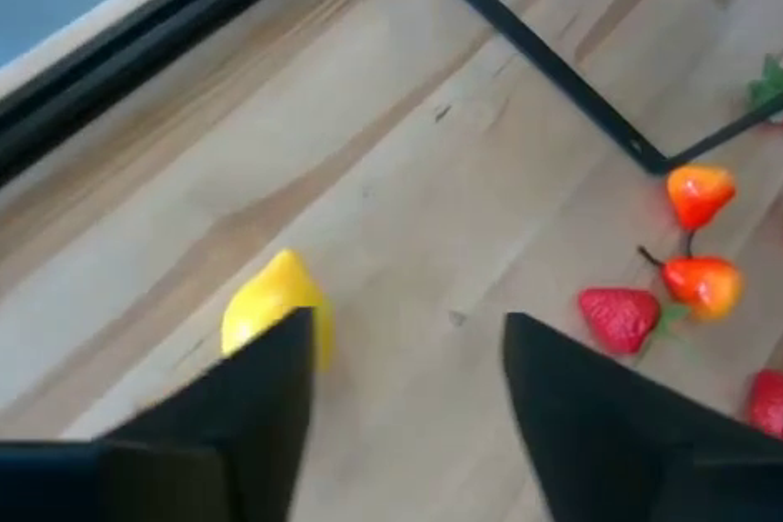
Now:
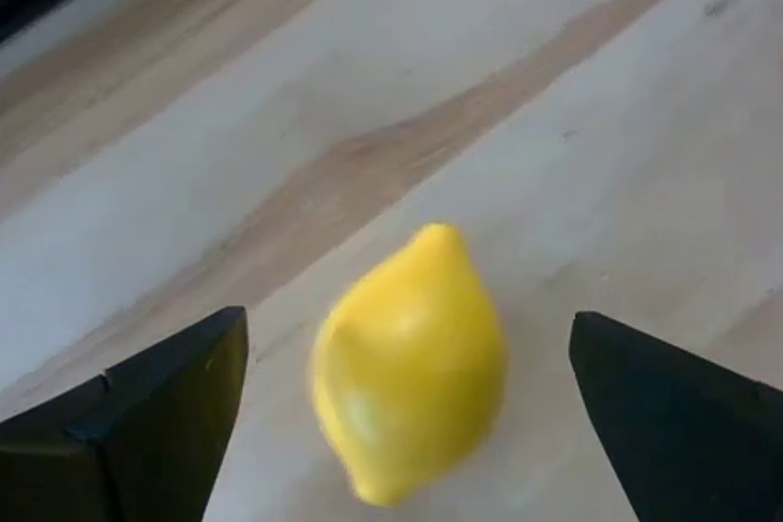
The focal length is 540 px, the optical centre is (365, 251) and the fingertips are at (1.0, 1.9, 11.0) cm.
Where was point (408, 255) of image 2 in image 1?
[268, 267]
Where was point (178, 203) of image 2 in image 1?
[127, 264]
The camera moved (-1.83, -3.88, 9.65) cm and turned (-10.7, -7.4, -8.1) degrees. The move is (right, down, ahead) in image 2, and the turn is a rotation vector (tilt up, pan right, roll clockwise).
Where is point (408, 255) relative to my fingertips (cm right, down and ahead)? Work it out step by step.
In image 1: (268, 267)
Lens distortion: small
Corrected for the turn = (268, 267) rotated by (10.7, 7.4, 8.1) degrees = (344, 157)
Shift in y = 157 - 255 = -98 px
Pixels from centre = 157 - 251 = -94 px
Depth = (focal length * move down - pixels from centre * move ahead) / shift = (540 * (-3.88) - (-94) * 9.65) / (-98) = (-2095.2 - (-907.1)) / (-98) = -1188.1 / (-98) = 12.1 cm
Right of the camera = (x - centre x) * depth / focal length = (408 - 365) * 12.1 / 540 = 1.0 cm
Down from the camera = (y - centre y) * depth / focal length = (255 - 251) * 12.1 / 540 = 0.1 cm
From the fingertips = (right, down, depth) - fingertips = (1.0, 0.1, 12.1) - (1.0, 1.9, 11.0) = (0.0, -1.8, 1.1) cm
Between the fingers? no
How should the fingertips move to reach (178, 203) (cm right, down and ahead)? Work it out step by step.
In image 1: (127, 264)
Lens distortion: small
Corrected for the turn = (127, 264) rotated by (10.7, 7.4, 8.1) degrees = (210, 136)
Shift in y = 136 - 203 = -67 px
Pixels from centre = 136 - 251 = -115 px
Depth = (focal length * move down - pixels from centre * move ahead) / shift = (540 * (-3.88) - (-115) * 9.65) / (-67) = (-2095.2 - (-1109.75)) / (-67) = -985.45 / (-67) = 14.7 cm
Right of the camera = (x - centre x) * depth / focal length = (178 - 365) * 14.7 / 540 = -5.1 cm
Down from the camera = (y - centre y) * depth / focal length = (203 - 251) * 14.7 / 540 = -1.3 cm
From the fingertips = (right, down, depth) - fingertips = (-5.1, -1.3, 14.7) - (1.0, 1.9, 11.0) = (-6.1, -3.2, 3.7) cm
Between the fingers? no
